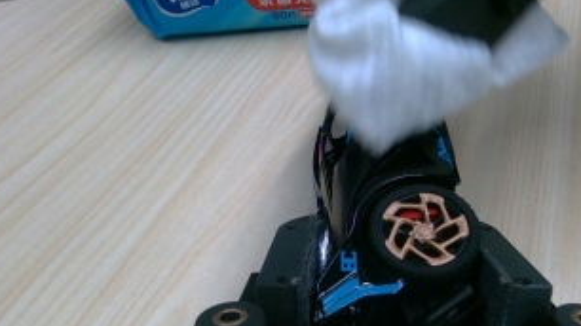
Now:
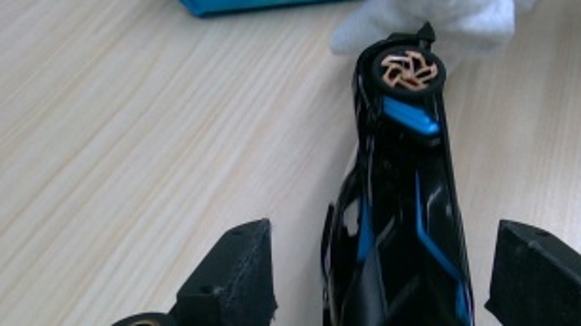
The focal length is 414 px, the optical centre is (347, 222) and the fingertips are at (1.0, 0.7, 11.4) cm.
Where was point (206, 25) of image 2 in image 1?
[168, 47]
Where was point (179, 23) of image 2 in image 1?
[140, 45]
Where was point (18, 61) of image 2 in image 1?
out of view
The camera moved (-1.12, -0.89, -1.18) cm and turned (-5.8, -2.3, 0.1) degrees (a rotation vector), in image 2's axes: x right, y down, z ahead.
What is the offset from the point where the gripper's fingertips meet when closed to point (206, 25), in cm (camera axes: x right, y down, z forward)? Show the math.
Match in image 1: (168, 47)
Lens distortion: small
Without the rotation = (168, 47) rotated by (5.8, 2.3, -0.1) degrees = (179, -1)
Parallax in x = 179 - 206 = -27 px
Pixels from centre = 179 - 347 = -168 px
Depth = (focal length * move right - pixels from centre * move ahead) / parallax = (414 * (-1.12) - (-168) * (-1.18)) / (-27) = (-463.68 - 198.24) / (-27) = -661.92 / (-27) = 24.5 cm
Right of the camera ~ -8.5 cm
Down from the camera ~ -11.8 cm
Offset = (right, down, depth) - fingertips = (-8.5, -11.8, 24.5) - (1.0, 0.7, 11.4) = (-9.5, -12.5, 13.1) cm
Between the fingers? no
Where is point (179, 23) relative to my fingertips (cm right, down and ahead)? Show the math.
Match in image 1: (140, 45)
Lens distortion: small
Without the rotation = (140, 45) rotated by (5.8, 2.3, -0.1) degrees = (150, -3)
Parallax in x = 150 - 179 = -29 px
Pixels from centre = 150 - 347 = -197 px
Depth = (focal length * move right - pixels from centre * move ahead) / parallax = (414 * (-1.12) - (-197) * (-1.18)) / (-29) = (-463.68 - 232.46) / (-29) = -696.14 / (-29) = 24.0 cm
Right of the camera ~ -9.9 cm
Down from the camera ~ -11.7 cm
Offset = (right, down, depth) - fingertips = (-9.9, -11.7, 24.0) - (1.0, 0.7, 11.4) = (-10.9, -12.4, 12.6) cm
Between the fingers? no
